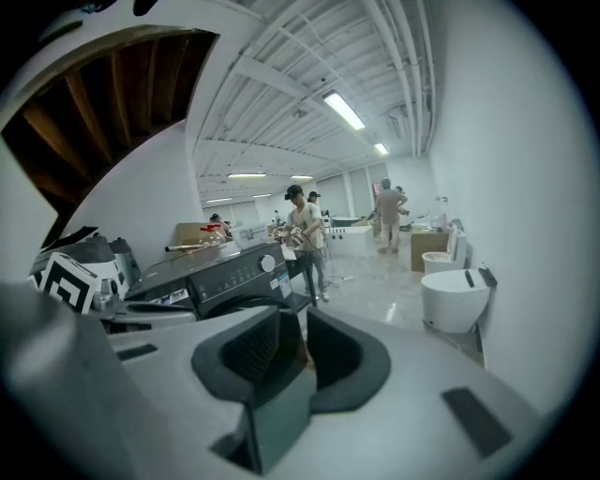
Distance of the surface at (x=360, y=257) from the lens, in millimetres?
2926 millimetres
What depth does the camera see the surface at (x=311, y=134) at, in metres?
2.599 metres
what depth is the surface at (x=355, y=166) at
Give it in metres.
4.273 metres
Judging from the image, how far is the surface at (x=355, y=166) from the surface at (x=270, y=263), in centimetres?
506.2 centimetres
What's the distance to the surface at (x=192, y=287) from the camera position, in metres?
0.360 metres
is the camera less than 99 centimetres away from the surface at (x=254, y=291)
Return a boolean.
true
